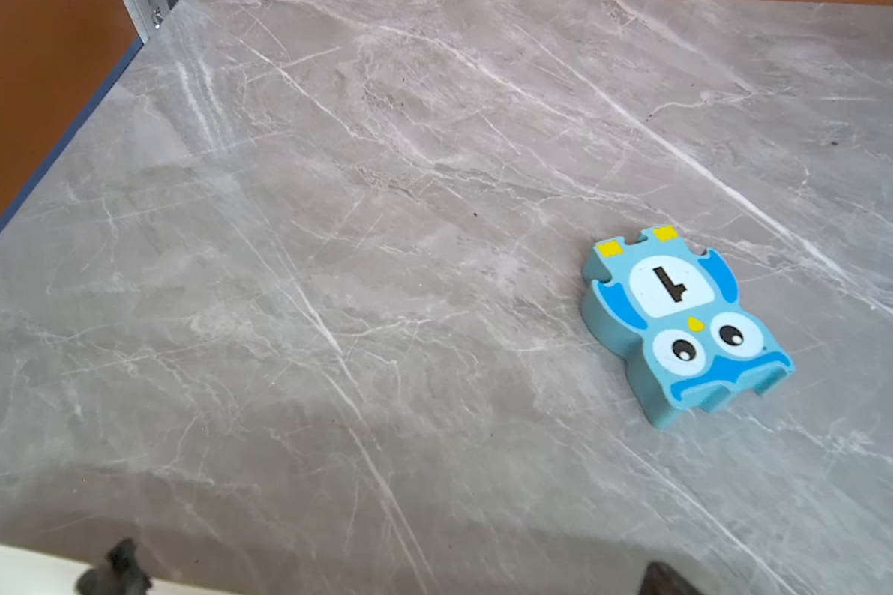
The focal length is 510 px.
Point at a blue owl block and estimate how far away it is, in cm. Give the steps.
Pixel: (663, 311)
Edge pixels: (621, 357), (735, 281)
Span in pixels = sqrt((735 - 621)^2 + (357 - 281)^2) = 137 px
Actual span ≈ 5.1 cm
Distance = focal length * actual span / span in pixels = 510 * 5.1 / 137 = 19.0 cm
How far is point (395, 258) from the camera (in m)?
0.230
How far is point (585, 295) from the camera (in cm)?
21.4
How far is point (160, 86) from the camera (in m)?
0.311
